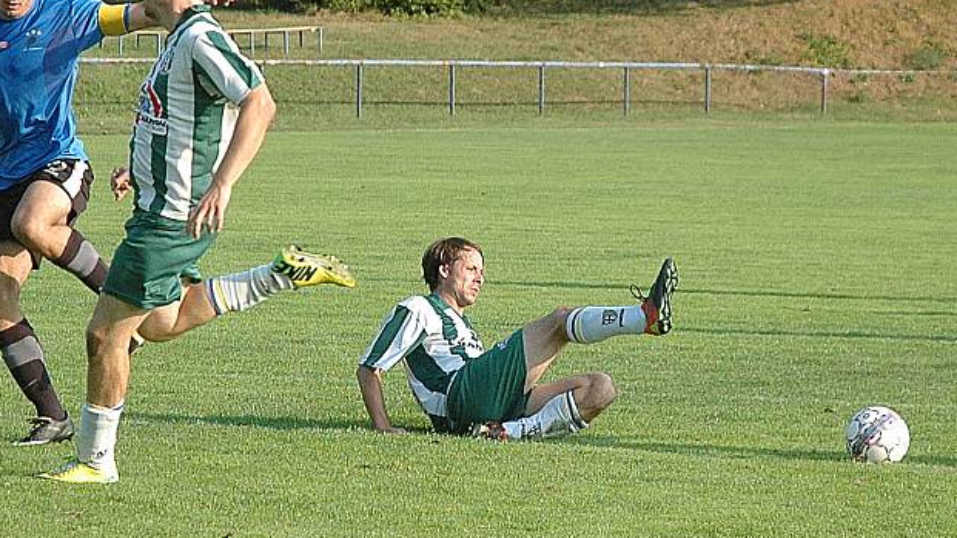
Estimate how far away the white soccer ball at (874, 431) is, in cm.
1645.3
